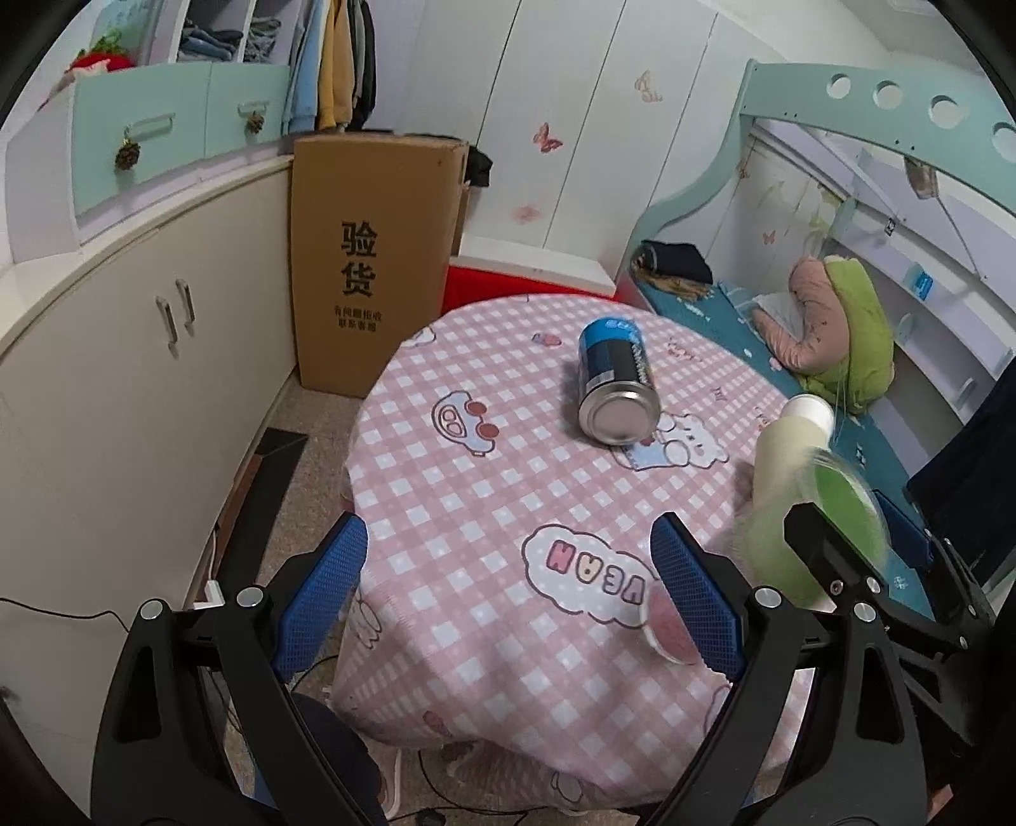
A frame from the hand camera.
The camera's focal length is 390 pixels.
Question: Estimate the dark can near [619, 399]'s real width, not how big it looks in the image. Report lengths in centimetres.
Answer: 6

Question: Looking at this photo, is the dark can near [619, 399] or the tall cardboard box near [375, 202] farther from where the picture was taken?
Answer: tall cardboard box

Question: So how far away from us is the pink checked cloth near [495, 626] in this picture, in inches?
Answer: 7

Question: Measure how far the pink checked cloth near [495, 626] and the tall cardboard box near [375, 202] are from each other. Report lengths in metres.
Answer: 0.97

